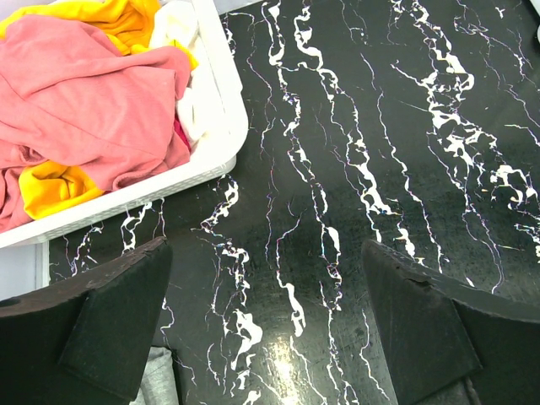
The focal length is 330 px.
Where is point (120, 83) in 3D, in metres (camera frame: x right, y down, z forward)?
(-0.142, -0.114, 0.306)

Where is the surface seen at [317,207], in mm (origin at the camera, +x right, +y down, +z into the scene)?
(50, 2, 357)

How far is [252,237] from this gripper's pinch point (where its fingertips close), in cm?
21.4

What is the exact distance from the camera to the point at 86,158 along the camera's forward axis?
11.59 inches

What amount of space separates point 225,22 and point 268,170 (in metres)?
0.231

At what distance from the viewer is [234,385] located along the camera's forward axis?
326mm

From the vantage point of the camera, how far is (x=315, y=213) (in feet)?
1.166

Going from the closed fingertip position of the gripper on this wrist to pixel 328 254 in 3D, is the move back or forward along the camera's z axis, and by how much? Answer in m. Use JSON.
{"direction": "forward", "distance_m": 0.192}

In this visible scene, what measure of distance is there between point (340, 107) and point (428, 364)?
33.5 centimetres

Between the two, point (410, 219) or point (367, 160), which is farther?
point (367, 160)

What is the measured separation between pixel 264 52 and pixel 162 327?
0.354m

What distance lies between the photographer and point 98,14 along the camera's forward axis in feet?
1.135

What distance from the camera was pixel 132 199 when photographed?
0.934 ft

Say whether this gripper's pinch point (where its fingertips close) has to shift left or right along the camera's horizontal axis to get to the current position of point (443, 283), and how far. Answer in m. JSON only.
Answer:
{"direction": "right", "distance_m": 0.051}

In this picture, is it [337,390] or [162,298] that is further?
[337,390]

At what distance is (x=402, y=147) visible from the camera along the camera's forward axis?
35.5 centimetres

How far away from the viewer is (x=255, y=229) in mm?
364

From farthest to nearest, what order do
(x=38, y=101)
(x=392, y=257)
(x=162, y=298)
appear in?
1. (x=38, y=101)
2. (x=162, y=298)
3. (x=392, y=257)

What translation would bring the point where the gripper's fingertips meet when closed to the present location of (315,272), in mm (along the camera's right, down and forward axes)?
(48, 49, 190)

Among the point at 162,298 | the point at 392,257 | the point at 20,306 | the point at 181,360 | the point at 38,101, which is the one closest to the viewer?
the point at 20,306

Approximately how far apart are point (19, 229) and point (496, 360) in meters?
0.360

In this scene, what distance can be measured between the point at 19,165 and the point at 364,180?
0.342 m

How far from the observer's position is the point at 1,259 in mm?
396

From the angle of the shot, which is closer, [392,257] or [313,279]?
[392,257]

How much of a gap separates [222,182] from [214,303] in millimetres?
136

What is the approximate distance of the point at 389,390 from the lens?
299 mm

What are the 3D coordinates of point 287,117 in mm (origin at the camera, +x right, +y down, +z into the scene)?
(19, -105, 392)
